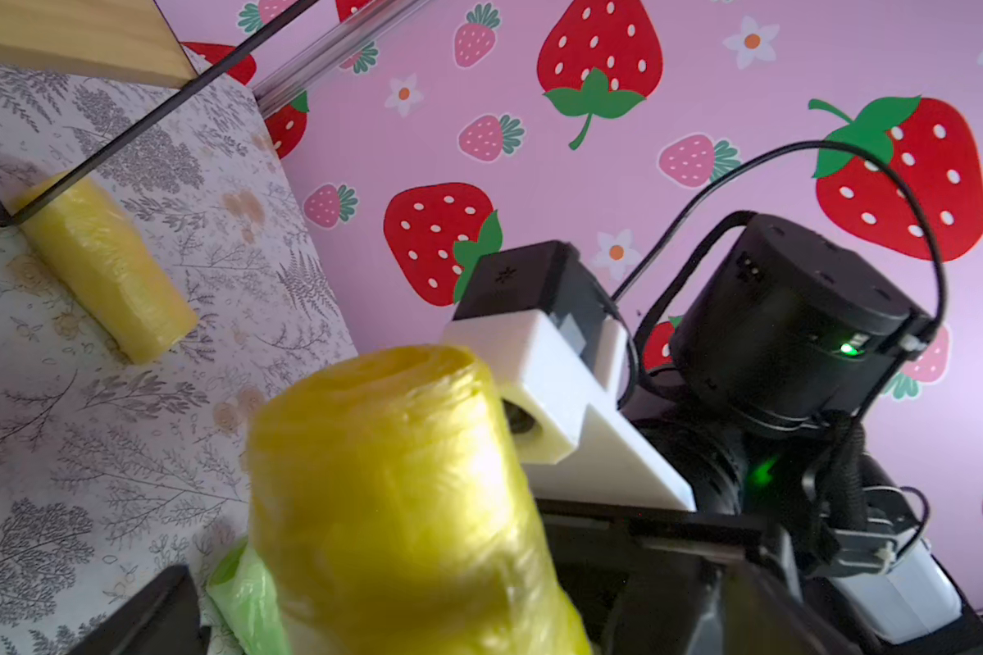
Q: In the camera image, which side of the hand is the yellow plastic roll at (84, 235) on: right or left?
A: left
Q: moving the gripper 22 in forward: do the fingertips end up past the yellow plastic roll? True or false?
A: true
